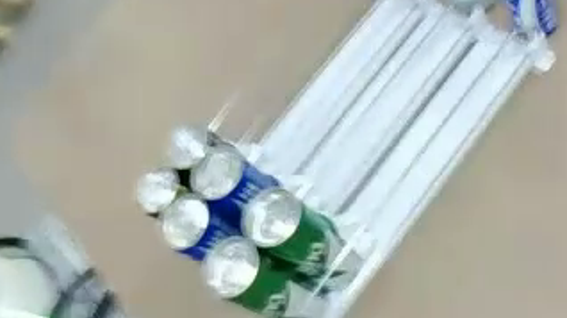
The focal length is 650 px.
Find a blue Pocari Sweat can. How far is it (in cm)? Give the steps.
Position in the image: (225, 179)
Edges: (213, 206), (248, 163)
Span in the image = √((248 - 213)² + (206 - 163)²) = 55 px
Physical span ≈ 4.8 cm
Depth = focal length · physical span / span in the image = 650 · 4.8 / 55 = 56.7 cm
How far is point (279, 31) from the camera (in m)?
0.807
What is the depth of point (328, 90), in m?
0.727
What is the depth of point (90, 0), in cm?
277.0
